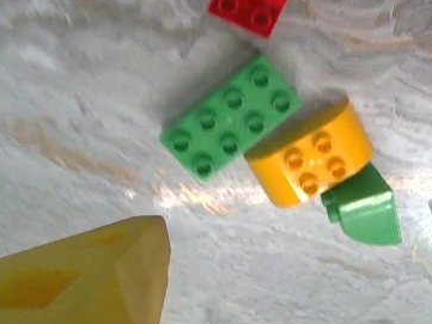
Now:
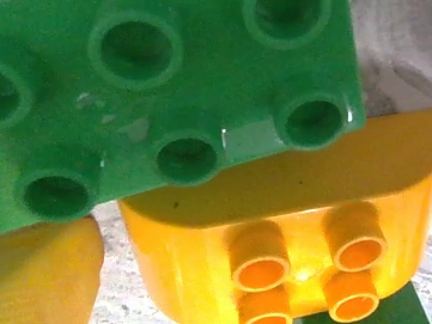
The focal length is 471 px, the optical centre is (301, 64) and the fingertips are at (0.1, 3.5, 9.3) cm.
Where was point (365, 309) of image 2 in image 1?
[343, 172]
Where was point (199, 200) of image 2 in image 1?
[268, 144]
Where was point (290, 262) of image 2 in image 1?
[302, 155]
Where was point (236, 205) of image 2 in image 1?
[280, 143]
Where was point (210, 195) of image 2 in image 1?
[271, 141]
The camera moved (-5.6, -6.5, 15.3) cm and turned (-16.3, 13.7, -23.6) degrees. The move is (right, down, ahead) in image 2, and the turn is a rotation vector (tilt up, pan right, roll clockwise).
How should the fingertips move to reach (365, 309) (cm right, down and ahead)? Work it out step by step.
In image 1: (343, 172)
Lens distortion: small
Without the rotation = (343, 172) rotated by (16.3, -13.7, 23.6) degrees = (213, 24)
Disparity in y = 24 - 309 = -285 px
Pixels from centre = 24 - 64 = -40 px
Depth = (focal length × move down - pixels from centre × move ahead) / disparity = (471 × (-6.5) - (-40) × 15.3) / (-285) = (-3061.5 - (-612)) / (-285) = -2449.5 / (-285) = 8.6 cm
Right of the camera = (x - centre x) × depth / focal length = (365 - 301) × 8.6 / 471 = 1.2 cm
Down from the camera = (y - centre y) × depth / focal length = (309 - 64) × 8.6 / 471 = 4.5 cm
Offset = (right, down, depth) - fingertips = (1.2, 4.5, 8.6) - (0.1, 3.5, 9.3) = (1.1, 1.0, -0.7) cm
Between the fingers? yes
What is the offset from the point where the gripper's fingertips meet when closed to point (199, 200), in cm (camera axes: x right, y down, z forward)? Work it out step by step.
In image 1: (268, 144)
Lens distortion: small
Without the rotation = (268, 144) rotated by (16.3, -13.7, 23.6) degrees = (150, -32)
Disparity in y = -32 - 200 = -232 px
Pixels from centre = -32 - 64 = -96 px
Depth = (focal length × move down - pixels from centre × move ahead) / disparity = (471 × (-6.5) - (-96) × 15.3) / (-232) = (-3061.5 - (-1468.8)) / (-232) = -1592.7 / (-232) = 6.9 cm
Right of the camera = (x - centre x) × depth / focal length = (199 - 301) × 6.9 / 471 = -1.5 cm
Down from the camera = (y - centre y) × depth / focal length = (200 - 64) × 6.9 / 471 = 2.0 cm
Offset = (right, down, depth) - fingertips = (-1.5, 2.0, 6.9) - (0.1, 3.5, 9.3) = (-1.6, -1.5, -2.4) cm
Between the fingers? no
